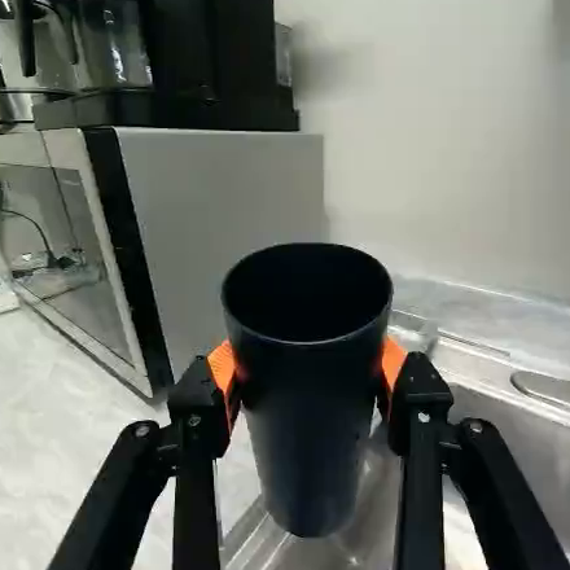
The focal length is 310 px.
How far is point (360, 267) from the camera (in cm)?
16.0
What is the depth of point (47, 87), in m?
0.465
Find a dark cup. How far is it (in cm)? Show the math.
Position in the image: (307, 305)
Opposite edges: (307, 244), (307, 535)
Span in pixels = 535 − 244 = 291 px
Real span ≈ 16.2 cm
Distance = focal length × real span / span in pixels = 310 × 16.2 / 291 = 17.3 cm
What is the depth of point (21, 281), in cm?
57.3
